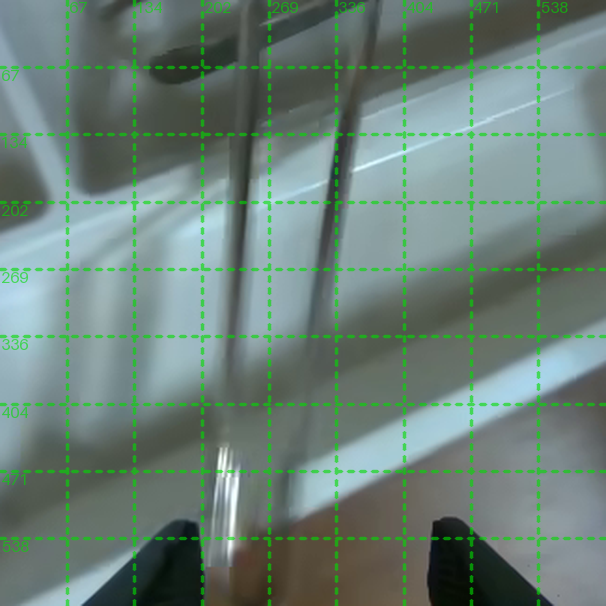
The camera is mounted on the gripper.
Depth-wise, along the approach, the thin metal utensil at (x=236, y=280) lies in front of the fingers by 145 millimetres.
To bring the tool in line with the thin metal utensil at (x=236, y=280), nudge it left.
